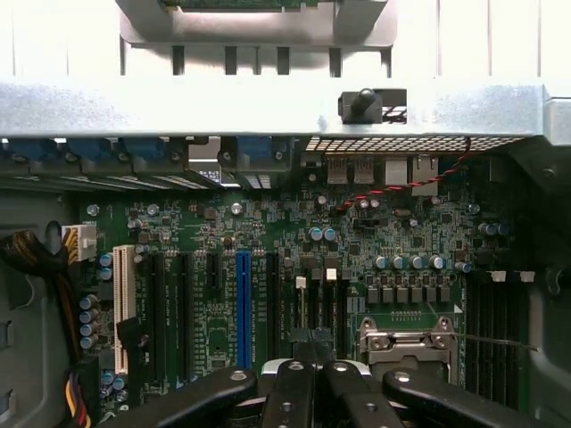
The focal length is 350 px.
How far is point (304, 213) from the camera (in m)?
0.252
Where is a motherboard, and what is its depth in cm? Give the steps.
Pixel: (230, 276)
Endpoints: (83, 299), (505, 273)
Size in pixels = √((505 − 83)² + (299 − 273)²) = 423 px
Physical size ≈ 28.9 cm
Depth = focal length × physical size / size in pixels = 350 × 28.9 / 423 = 23.9 cm
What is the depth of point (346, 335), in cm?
25.1
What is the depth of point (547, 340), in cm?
24.7
